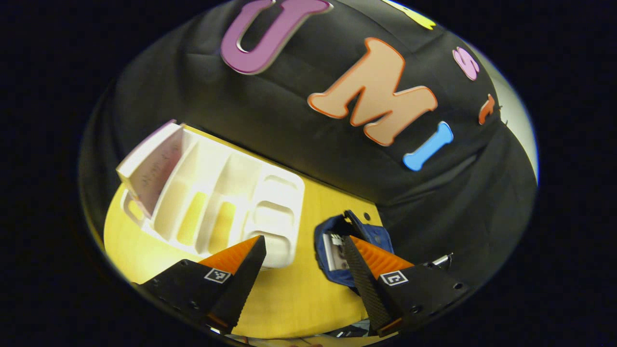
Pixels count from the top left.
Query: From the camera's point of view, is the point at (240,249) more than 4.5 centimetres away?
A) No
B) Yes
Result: B)
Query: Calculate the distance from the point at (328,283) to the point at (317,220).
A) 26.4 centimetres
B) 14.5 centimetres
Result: A)
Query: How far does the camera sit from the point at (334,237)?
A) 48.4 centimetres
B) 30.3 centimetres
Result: A)
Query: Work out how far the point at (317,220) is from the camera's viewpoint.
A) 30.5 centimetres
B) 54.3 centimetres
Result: B)
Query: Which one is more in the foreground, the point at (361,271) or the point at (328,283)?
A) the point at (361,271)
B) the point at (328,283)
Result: A)
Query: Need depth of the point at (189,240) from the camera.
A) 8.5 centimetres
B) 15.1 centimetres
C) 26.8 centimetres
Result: C)
